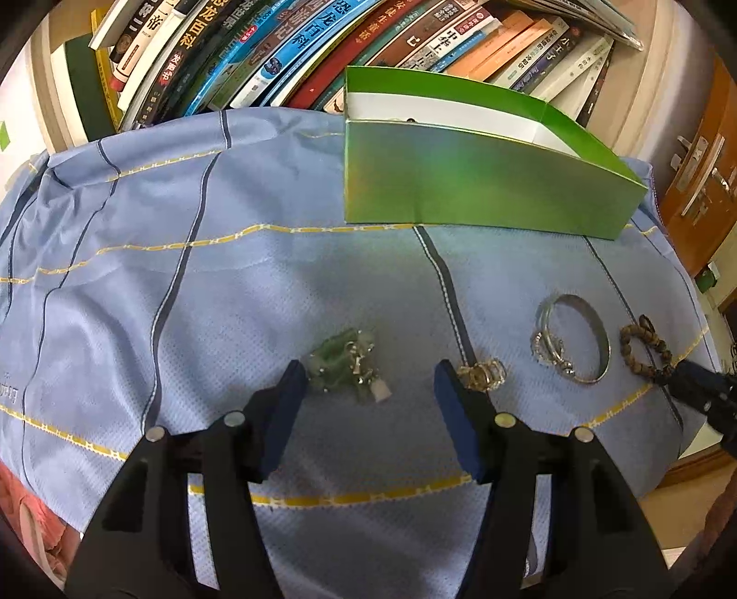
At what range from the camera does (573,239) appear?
0.200 m

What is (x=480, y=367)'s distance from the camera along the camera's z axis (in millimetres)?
123

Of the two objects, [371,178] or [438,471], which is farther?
[371,178]

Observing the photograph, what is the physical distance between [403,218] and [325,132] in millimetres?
171

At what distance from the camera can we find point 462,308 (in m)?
0.153

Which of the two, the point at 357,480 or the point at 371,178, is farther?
the point at 371,178

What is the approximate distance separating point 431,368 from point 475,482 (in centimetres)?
6.1

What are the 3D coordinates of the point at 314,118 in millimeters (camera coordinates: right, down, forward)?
(-63, -203, 279)

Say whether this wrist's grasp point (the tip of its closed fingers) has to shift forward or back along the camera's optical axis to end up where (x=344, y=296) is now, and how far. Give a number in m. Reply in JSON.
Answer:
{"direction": "forward", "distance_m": 0.020}

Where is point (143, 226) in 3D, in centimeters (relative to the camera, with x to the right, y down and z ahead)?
(-19.4, -5.8, 18.2)

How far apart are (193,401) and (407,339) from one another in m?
0.110

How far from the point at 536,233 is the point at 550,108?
0.237 meters

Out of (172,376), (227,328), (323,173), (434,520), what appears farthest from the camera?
(323,173)

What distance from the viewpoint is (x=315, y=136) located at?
265 mm

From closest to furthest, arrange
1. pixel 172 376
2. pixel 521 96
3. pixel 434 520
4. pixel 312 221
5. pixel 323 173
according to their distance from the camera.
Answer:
pixel 434 520, pixel 172 376, pixel 312 221, pixel 323 173, pixel 521 96

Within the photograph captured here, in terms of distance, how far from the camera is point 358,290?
0.154m

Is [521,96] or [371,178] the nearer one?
[371,178]

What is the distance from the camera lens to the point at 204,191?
8.01 inches

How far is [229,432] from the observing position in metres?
0.067

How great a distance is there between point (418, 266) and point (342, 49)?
0.265 m

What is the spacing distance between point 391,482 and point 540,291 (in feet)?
0.480

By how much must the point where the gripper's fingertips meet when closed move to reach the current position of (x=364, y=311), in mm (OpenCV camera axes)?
(-2, -25, 16)

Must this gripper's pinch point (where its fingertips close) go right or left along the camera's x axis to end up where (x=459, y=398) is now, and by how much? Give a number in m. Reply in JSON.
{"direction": "right", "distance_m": 0.031}

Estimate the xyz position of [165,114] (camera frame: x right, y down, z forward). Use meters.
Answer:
(-0.239, -0.209, 0.217)

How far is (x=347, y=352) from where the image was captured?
0.434 ft

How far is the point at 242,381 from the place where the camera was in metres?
0.119

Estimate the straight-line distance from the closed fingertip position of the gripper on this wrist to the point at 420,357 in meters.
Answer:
0.026
